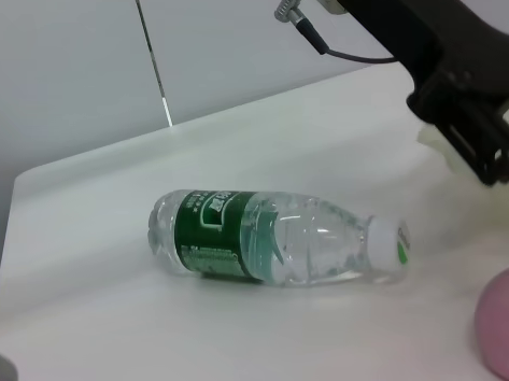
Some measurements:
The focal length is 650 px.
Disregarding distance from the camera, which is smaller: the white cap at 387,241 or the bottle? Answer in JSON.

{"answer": "white cap"}

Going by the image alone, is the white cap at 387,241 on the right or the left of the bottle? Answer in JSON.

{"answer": "right"}

